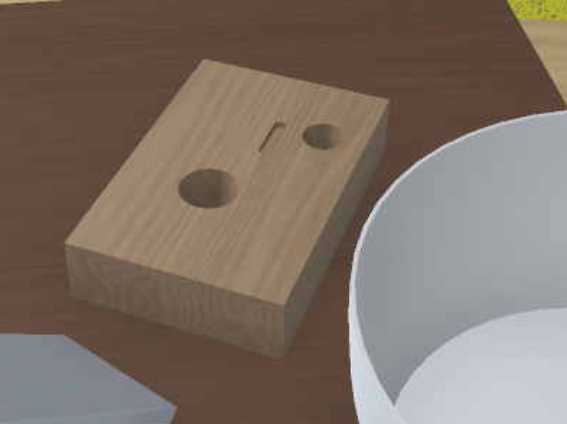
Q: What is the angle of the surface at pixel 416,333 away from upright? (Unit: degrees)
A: 17°
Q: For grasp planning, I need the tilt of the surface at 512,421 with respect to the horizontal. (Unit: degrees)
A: 0°
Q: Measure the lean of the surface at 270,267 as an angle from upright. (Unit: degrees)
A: 90°
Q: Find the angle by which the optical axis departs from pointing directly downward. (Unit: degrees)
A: 49°
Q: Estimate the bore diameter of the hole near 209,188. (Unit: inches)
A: 1 inch
